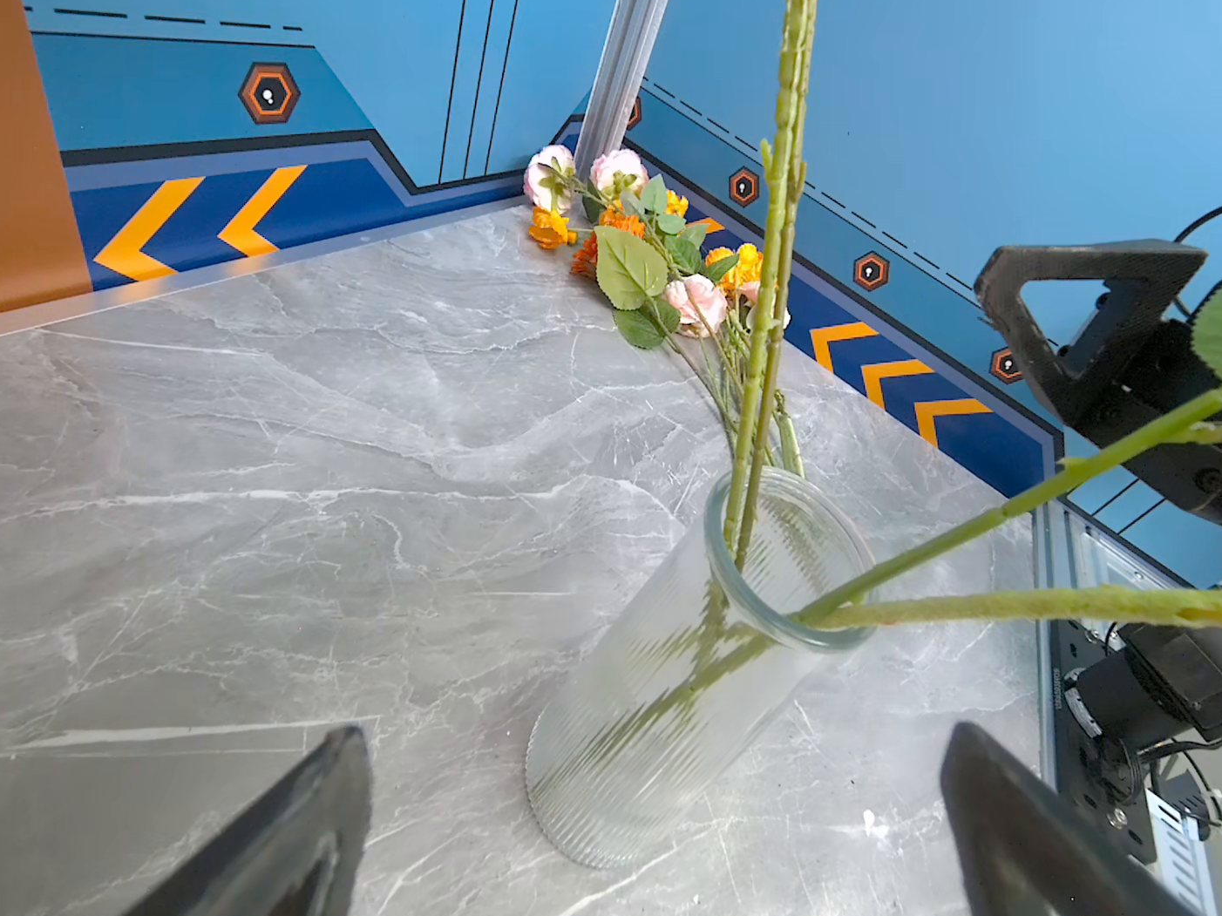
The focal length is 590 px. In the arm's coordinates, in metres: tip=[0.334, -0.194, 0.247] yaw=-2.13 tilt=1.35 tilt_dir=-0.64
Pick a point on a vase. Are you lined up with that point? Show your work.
Vase: at (701, 661)
Where the gripper would land if lowered vertically: below the picture
Error right in the picture ≈ 0.045 m
Error up in the picture ≈ 0.064 m
Picture right, in the arm's axes = (cos(yaw), sin(yaw)) = (cos(-2.13), sin(-2.13)) = (-0.531, -0.848)
Picture up, in the arm's axes = (-sin(yaw), cos(yaw)) = (0.848, -0.531)
Move = error right × picture right + error up × picture up = 0.045 × (-0.531, -0.848) + 0.064 × (0.848, -0.531) = (0.030, -0.072) m
Target = tip + move = (0.334, -0.194) + (0.030, -0.072) = (0.364, -0.266) m
Distance to move = √(0.030² + (-0.072)²) = 0.078 m
Lined up (within 0.02 m)? 0.078 ≥ 0.02, so no
